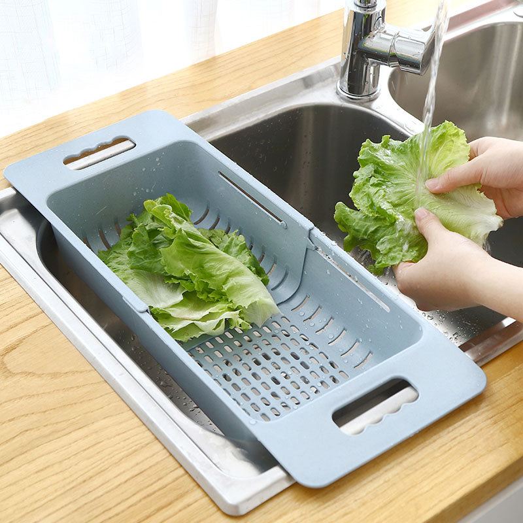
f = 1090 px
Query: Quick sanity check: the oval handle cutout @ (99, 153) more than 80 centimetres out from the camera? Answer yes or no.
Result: yes
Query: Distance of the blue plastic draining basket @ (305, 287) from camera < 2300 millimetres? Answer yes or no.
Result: yes
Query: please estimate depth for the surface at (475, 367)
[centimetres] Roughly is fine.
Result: That's 91 centimetres.
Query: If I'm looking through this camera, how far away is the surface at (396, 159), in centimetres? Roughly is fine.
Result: The surface at (396, 159) sits about 109 centimetres away.
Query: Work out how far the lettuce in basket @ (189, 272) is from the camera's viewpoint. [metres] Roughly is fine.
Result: Looks like 1.04 metres.
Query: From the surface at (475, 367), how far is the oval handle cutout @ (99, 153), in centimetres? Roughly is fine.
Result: Straight line: 44 centimetres.
